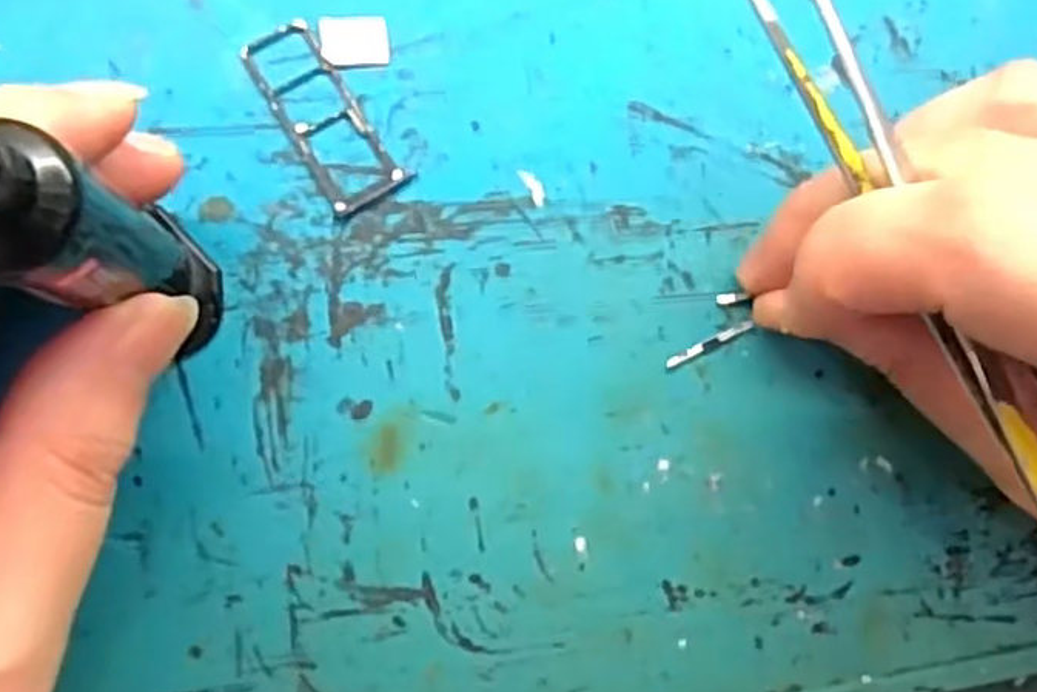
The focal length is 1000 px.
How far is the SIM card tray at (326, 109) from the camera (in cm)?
19.6
